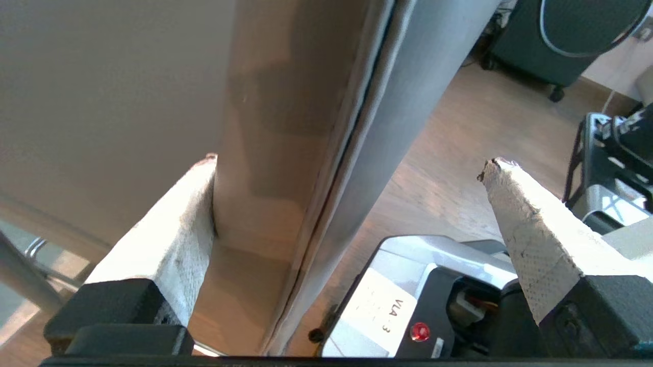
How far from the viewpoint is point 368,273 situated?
1.843ft

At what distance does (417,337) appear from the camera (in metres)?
0.512

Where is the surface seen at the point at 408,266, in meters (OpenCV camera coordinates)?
(0.140, 0.136, 0.583)

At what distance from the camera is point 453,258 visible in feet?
2.003

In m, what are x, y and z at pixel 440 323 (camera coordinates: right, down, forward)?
(0.180, 0.216, 0.533)

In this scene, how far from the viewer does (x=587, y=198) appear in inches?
15.64

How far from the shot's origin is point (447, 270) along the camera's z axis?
0.589m

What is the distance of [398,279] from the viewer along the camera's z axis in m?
0.564

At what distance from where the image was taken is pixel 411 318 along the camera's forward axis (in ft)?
1.728

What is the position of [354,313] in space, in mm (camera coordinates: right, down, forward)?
(40, 191, 511)

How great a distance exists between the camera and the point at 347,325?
19.60 inches

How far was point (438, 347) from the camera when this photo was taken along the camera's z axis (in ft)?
1.680
